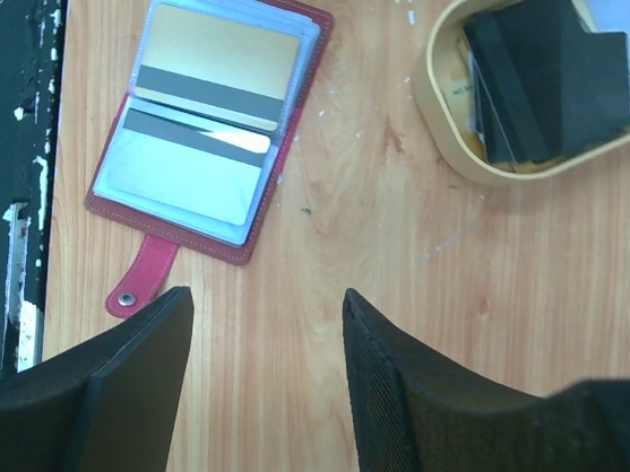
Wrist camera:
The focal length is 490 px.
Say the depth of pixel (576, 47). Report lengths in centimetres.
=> 28
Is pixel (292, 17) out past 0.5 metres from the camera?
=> No
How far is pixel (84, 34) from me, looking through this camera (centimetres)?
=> 29
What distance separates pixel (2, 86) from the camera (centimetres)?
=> 29
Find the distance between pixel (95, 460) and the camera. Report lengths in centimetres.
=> 7
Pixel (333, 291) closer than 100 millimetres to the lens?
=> No
